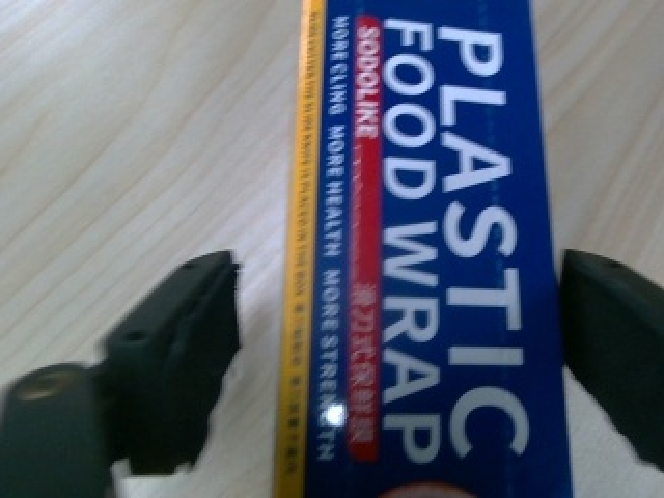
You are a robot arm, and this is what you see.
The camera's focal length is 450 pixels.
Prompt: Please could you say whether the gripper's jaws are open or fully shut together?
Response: Open, with the box between them

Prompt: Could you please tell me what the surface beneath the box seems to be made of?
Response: Light-coloured wood, or a wood-look material

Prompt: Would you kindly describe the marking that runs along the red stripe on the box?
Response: The red stripe carries the word "SODOLIKE" at one end and Chinese characters at the other.

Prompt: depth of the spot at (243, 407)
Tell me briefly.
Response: About 12.5 cm from the camera.

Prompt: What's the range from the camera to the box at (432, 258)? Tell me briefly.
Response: About 8.0 cm from the camera.

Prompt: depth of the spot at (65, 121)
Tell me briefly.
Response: Looks like 14.0 cm.

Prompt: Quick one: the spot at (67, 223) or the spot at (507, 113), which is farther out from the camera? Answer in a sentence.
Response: It would be the spot at (67, 223).

